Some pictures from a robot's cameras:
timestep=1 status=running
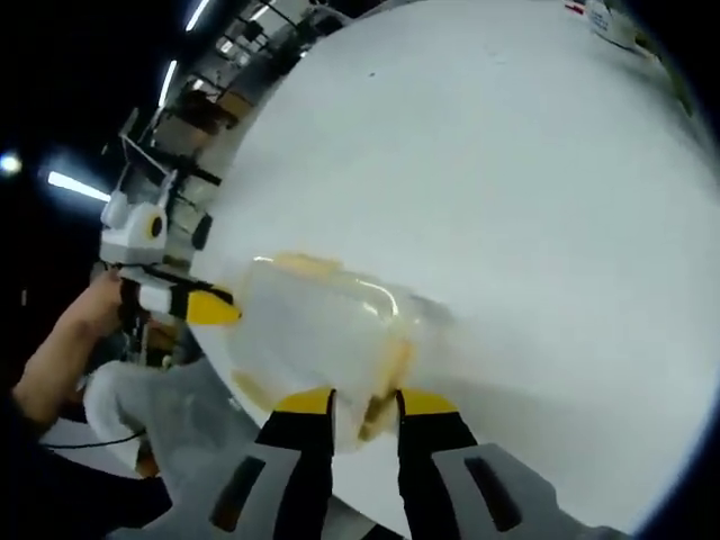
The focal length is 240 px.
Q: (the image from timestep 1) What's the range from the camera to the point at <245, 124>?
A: I'd say 2.971 metres.
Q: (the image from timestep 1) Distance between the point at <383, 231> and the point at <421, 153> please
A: Approximately 0.096 metres.
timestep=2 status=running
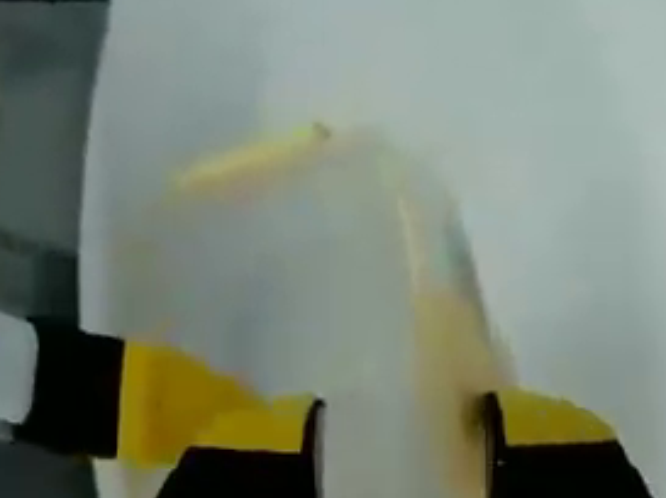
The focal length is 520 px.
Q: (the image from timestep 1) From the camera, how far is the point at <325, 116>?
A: Somewhere near 0.349 metres.
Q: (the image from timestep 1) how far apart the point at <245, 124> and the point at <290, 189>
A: ~4.002 metres
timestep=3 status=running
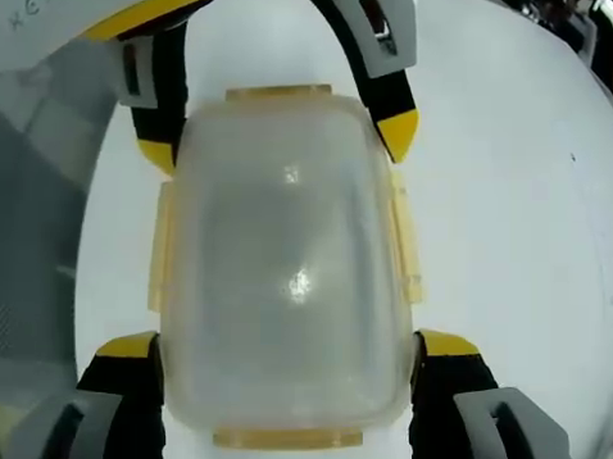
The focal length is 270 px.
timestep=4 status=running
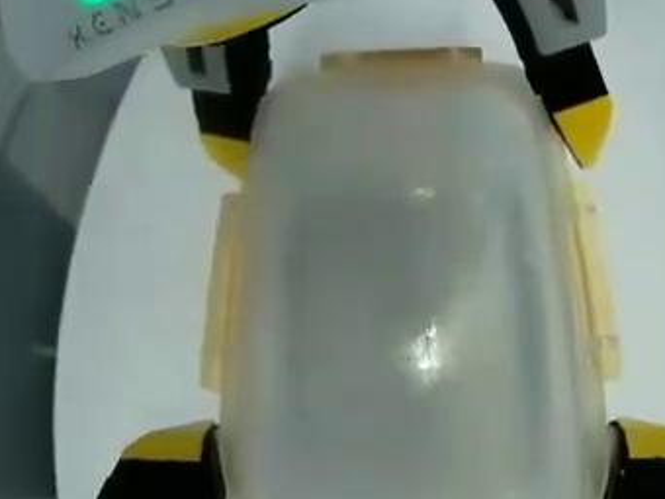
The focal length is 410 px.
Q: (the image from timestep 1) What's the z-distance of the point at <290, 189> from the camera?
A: Around 0.337 metres.
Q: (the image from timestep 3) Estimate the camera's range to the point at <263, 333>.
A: 0.095 metres, roughly.
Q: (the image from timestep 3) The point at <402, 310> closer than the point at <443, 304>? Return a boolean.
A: True
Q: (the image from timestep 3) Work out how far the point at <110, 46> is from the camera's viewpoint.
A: The camera is 0.073 metres from the point at <110, 46>.
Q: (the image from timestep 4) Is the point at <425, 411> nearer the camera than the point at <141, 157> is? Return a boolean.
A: True
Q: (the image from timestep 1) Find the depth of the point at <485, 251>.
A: About 0.170 metres.
